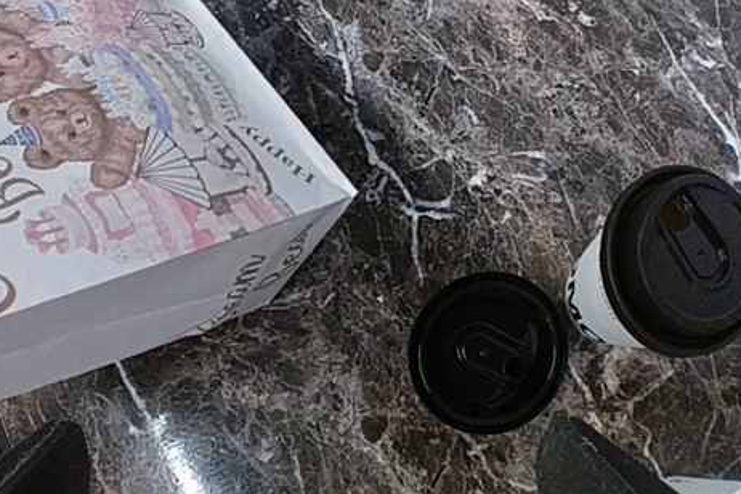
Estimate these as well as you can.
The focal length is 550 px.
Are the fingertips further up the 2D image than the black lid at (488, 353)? no
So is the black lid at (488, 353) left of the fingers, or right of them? right
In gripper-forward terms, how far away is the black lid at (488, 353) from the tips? about 6 inches
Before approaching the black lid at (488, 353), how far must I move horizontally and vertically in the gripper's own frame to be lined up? 4 inches to the right and 5 inches down
